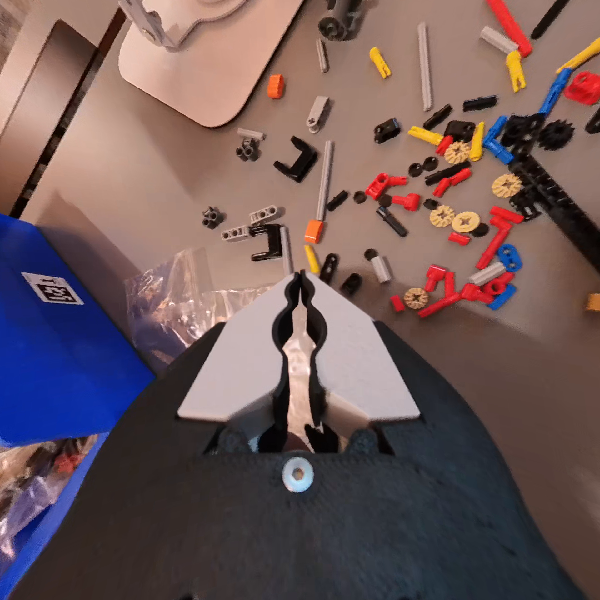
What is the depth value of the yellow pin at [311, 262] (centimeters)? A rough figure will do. around 17 cm
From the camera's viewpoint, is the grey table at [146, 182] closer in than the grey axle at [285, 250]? no
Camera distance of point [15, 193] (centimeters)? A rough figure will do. around 30 cm
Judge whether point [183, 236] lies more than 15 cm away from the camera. yes
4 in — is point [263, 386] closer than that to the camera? yes
